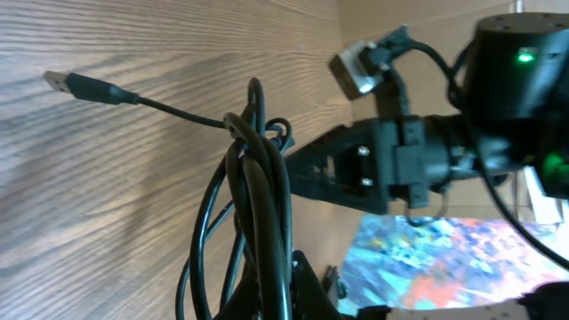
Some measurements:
**Camera distance of pixel 458,30?
[A] 76.6cm
[B] 40.4cm
[C] 21.3cm
[D] 145.1cm**
[A]

**What's the distance between pixel 54,134 and pixel 438,147?
[A] 7.9cm
[B] 15.0cm
[C] 28.5cm
[D] 54.2cm**
[C]

**I want to know how far pixel 372,216 is from the camera.
[A] 414.8cm
[B] 817.8cm
[C] 106.7cm
[D] 210.4cm**
[C]

**Which sits further from the lens, pixel 323,23 or pixel 438,147?
[A] pixel 438,147
[B] pixel 323,23**
[B]

